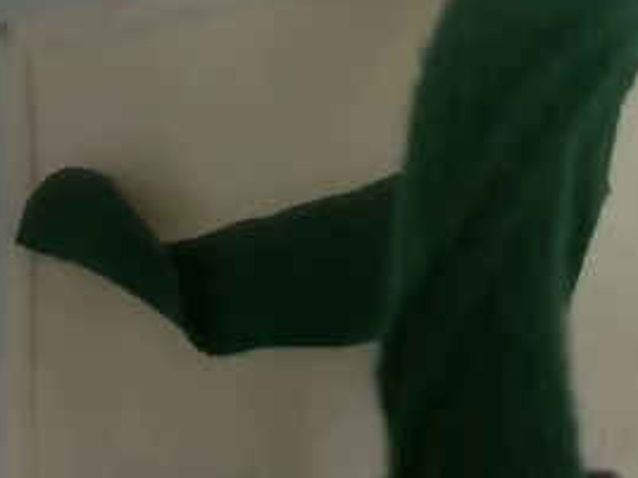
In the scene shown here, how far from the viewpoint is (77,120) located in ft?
1.551

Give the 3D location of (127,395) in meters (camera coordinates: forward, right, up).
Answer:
(0.450, -0.058, -0.048)

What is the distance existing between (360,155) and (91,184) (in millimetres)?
83

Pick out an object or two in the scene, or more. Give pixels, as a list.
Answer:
- green strap (508, 246)

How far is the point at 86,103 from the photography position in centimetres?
47.3

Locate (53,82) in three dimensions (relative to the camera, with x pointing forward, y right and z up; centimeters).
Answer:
(47.7, -8.5, 5.1)

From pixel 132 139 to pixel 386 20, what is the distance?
0.090 meters

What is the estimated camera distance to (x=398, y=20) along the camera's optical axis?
45.9 cm

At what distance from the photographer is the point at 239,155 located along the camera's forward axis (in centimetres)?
46.0

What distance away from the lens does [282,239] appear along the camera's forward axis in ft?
1.413

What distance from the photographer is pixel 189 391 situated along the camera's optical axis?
1.465ft

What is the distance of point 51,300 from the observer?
0.461 m

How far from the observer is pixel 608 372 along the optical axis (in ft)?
1.464

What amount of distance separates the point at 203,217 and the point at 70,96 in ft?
0.201

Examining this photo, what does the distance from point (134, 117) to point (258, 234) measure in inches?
2.50
